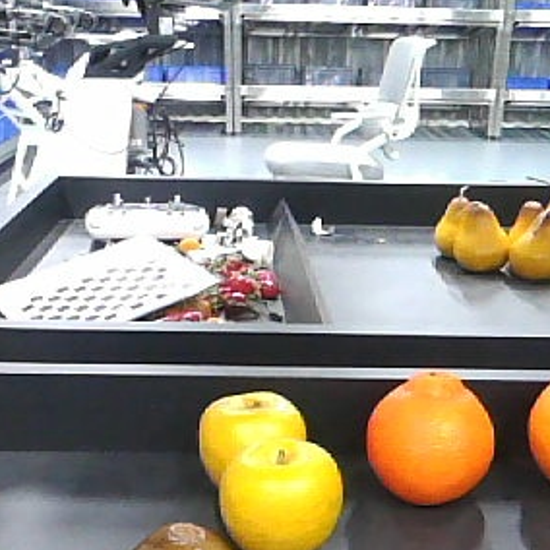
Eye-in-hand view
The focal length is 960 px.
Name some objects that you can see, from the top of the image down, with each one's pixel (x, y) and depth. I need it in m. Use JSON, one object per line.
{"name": "yellow pear", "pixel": [444, 233], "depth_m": 1.293}
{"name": "yellow pear", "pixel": [481, 244], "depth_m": 1.229}
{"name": "yellow apple", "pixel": [231, 423], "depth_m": 0.674}
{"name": "orange fruit", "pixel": [430, 440], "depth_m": 0.663}

